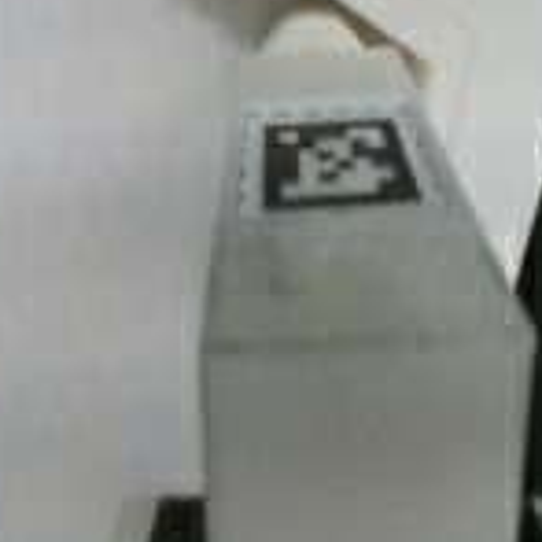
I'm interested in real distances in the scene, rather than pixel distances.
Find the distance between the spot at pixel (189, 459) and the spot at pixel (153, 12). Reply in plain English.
The spot at pixel (189, 459) and the spot at pixel (153, 12) are 6.9 cm apart.
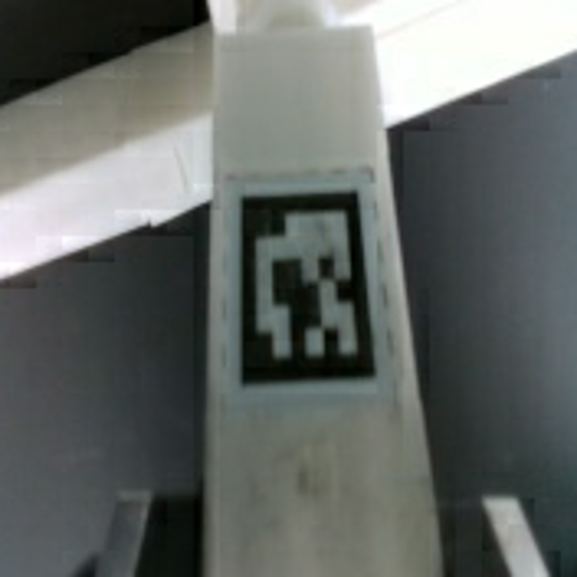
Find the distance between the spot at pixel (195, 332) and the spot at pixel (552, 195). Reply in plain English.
The spot at pixel (195, 332) and the spot at pixel (552, 195) are 17.0 cm apart.
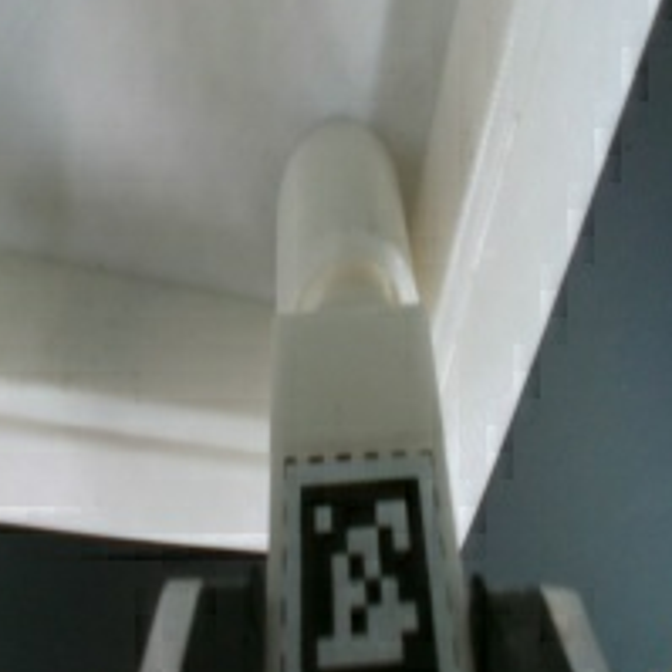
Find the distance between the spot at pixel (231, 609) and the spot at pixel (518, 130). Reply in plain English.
The spot at pixel (231, 609) and the spot at pixel (518, 130) are 7.6 cm apart.
